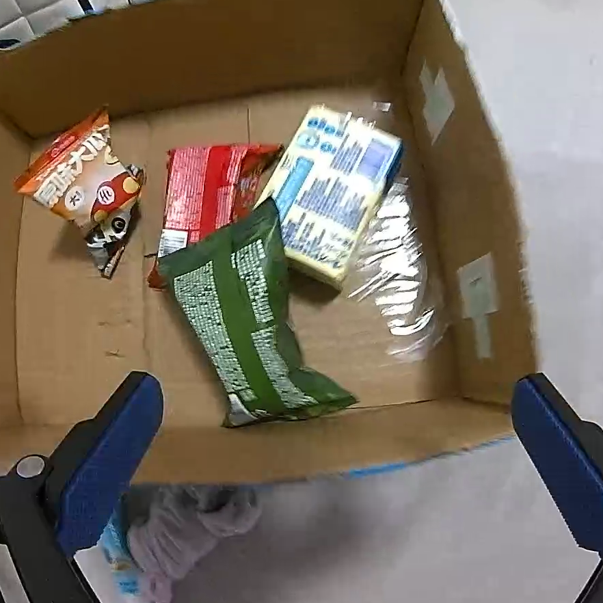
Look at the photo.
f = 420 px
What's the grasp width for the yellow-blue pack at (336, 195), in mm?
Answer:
Something like 62 mm.
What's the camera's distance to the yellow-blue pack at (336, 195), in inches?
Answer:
Maybe 9 in.
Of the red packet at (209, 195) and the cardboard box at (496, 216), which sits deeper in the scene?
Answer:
The red packet is further.
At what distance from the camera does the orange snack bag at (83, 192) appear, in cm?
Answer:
Roughly 22 cm.
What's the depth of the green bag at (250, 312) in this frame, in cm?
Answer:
Somewhere near 21 cm.
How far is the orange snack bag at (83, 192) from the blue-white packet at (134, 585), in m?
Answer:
My estimate is 0.27 m.
